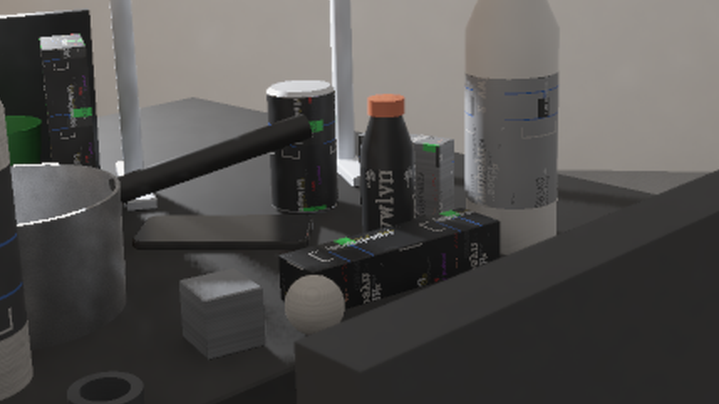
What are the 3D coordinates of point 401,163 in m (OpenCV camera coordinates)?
(0.033, -0.032, 0.860)

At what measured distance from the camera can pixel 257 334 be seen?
0.732m

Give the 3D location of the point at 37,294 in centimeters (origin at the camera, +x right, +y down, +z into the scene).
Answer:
(-22.7, 6.6, 72.2)

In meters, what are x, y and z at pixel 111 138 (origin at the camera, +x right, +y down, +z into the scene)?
(-0.324, -0.082, 1.336)

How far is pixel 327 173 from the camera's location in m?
1.010

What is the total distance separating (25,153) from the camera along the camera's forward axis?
94.7 cm

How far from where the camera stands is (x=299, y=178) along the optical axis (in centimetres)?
100.0

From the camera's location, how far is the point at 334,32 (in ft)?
3.674

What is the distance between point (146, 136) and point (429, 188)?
0.491 meters

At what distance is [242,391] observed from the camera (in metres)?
0.678

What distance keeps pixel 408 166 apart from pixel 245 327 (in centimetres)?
21.7

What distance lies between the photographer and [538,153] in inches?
34.75

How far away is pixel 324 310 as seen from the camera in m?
0.732

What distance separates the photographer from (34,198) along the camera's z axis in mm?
862
